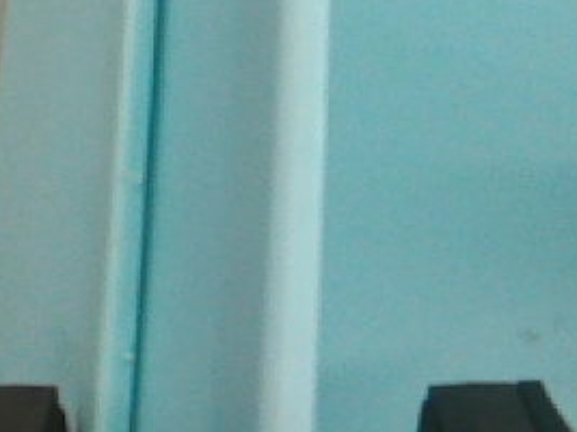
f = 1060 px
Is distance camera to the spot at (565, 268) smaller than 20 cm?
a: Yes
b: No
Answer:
b
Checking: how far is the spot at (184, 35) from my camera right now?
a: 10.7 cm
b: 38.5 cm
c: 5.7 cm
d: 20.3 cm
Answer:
a
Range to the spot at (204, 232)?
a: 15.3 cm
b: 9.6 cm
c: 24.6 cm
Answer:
b
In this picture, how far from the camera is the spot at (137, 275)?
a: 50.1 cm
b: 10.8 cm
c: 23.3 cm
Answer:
b
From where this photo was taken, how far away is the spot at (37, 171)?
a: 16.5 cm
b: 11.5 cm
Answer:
a
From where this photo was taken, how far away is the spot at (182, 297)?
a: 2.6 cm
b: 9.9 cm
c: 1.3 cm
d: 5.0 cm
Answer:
b
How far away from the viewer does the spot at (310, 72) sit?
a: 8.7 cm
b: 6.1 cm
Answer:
a
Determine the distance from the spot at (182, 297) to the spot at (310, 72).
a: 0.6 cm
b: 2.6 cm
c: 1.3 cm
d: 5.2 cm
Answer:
b
